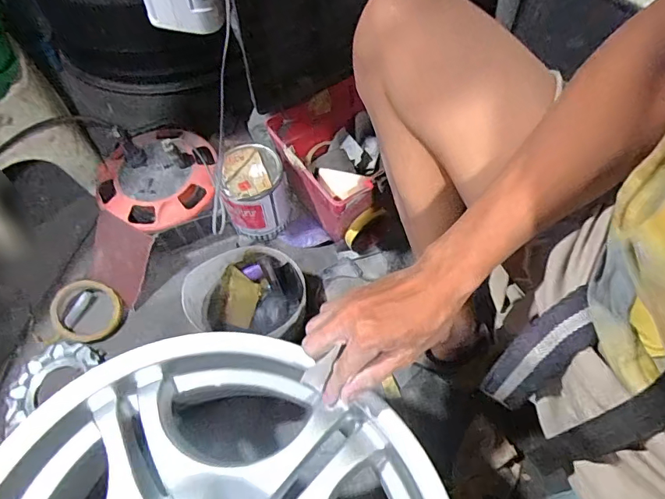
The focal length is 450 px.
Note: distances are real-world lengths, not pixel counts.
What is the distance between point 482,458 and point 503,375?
25.2cm

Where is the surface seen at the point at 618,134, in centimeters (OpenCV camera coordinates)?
(20.8, -8.3, 32.7)

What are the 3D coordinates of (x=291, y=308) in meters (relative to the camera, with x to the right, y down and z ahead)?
(-0.062, 0.088, 0.676)

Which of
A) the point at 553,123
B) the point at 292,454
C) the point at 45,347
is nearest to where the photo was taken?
the point at 553,123

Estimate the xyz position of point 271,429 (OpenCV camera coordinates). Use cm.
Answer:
(-8.4, 24.9, 62.5)

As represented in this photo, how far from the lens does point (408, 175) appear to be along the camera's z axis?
48.7 cm

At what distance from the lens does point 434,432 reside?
2.018 ft

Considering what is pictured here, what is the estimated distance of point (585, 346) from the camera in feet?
1.059

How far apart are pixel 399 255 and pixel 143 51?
1.988ft

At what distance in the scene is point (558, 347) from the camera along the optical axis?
33.5 centimetres

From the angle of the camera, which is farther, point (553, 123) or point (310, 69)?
point (310, 69)

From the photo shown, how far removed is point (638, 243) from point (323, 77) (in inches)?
22.96

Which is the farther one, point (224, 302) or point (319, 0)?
point (224, 302)

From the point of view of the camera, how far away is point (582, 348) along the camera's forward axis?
0.324m

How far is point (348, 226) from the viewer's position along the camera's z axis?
709 millimetres

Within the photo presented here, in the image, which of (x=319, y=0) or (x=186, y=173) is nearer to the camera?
(x=319, y=0)

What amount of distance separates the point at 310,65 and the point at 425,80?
0.346 m

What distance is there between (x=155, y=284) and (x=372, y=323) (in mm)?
484

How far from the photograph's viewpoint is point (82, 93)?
3.030 ft

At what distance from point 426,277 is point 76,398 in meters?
0.367

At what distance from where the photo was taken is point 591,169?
33.9cm

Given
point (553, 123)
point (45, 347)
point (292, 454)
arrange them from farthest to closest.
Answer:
point (45, 347), point (292, 454), point (553, 123)

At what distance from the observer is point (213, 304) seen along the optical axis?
0.675 m
